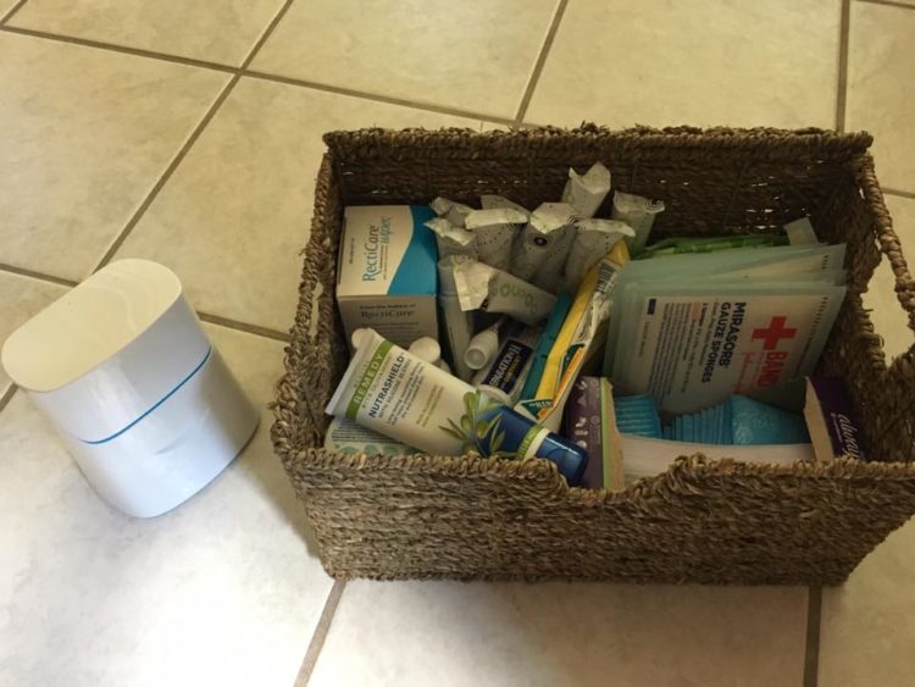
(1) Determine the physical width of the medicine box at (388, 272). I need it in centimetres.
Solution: Roughly 6.4cm.
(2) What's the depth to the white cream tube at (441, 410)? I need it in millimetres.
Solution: The depth is 782mm.
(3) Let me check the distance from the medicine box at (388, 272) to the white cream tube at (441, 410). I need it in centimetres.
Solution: approx 10.4cm
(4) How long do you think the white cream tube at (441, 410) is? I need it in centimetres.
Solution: I'd say 15.6cm.
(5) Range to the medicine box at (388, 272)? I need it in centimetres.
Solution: That's 83.1cm.
